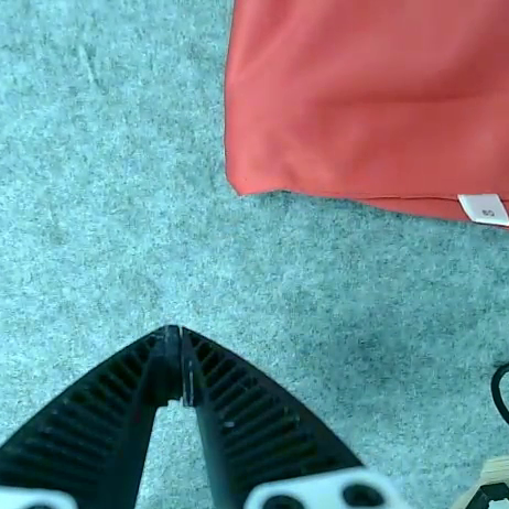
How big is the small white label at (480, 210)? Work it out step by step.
Real span ≈ 1.8 cm
Endpoints: (463, 210), (506, 210)
Apparent span = 506 - 463 = 43 px
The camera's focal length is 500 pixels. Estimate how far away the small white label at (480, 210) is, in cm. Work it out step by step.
Depth = focal length × real span / apparent span = 500 × 1.8 / 43 = 20.9 cm
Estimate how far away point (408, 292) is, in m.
0.239
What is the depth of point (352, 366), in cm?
25.2
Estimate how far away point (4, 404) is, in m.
0.258
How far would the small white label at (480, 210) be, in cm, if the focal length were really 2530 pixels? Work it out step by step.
Depth = focal length × real span / apparent span = 2530 × 1.8 / 43 = 105.9 cm
